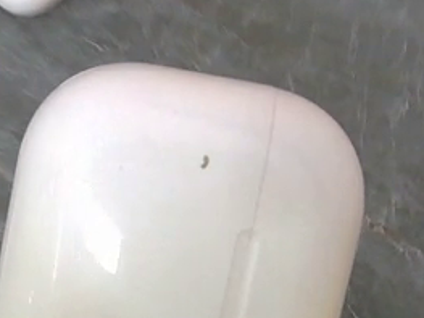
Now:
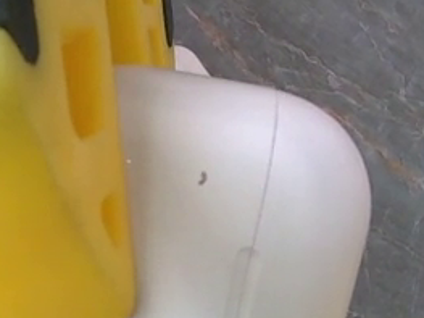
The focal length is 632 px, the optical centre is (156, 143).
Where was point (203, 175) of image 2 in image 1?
moved
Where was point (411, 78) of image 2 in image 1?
out of view
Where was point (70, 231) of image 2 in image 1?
moved
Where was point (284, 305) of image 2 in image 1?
moved
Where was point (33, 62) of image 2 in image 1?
moved
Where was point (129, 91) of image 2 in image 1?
moved
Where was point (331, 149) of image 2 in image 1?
moved
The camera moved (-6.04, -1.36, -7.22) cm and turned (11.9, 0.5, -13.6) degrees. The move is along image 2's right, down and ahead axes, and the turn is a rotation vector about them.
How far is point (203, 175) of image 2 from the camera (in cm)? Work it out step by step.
Same point in image 1: it moved, so can't triangulate
Depth ≈ 7.3 cm
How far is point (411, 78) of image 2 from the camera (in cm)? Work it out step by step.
Same point in image 1: out of view, so can't triangulate
Depth ≈ 41.1 cm
